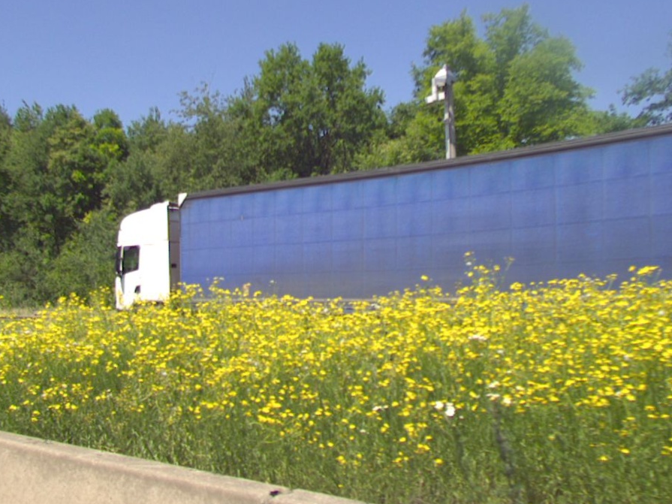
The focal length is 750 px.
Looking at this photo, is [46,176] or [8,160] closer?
[46,176]

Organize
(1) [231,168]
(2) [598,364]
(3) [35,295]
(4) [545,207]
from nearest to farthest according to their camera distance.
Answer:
(2) [598,364] → (4) [545,207] → (1) [231,168] → (3) [35,295]

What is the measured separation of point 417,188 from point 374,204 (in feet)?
3.20

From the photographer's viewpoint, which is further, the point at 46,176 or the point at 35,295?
the point at 46,176

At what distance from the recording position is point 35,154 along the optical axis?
202 feet

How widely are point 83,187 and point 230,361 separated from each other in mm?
60765

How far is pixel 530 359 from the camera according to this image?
8.97 ft

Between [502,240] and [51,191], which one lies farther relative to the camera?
[51,191]

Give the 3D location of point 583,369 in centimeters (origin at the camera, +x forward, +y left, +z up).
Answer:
(244, -78, -36)

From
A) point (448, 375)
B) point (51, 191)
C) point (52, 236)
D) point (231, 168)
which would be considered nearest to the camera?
point (448, 375)

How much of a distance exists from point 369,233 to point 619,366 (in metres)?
13.0

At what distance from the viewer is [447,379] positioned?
302 cm

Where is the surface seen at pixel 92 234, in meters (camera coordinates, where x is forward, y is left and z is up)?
(56.21, 18.72, 1.34)

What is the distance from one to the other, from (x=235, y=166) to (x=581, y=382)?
46789 mm

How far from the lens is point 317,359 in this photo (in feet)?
10.0

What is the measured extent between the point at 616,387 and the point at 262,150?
4836 centimetres

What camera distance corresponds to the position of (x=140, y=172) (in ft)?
164

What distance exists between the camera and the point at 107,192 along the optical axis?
194 feet

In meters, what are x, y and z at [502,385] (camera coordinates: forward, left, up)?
(2.87, -0.62, -0.49)

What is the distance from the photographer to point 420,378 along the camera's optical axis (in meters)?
3.22

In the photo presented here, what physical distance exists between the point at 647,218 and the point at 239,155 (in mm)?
39303

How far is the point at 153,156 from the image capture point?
58778 millimetres

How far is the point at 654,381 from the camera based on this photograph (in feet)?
7.76
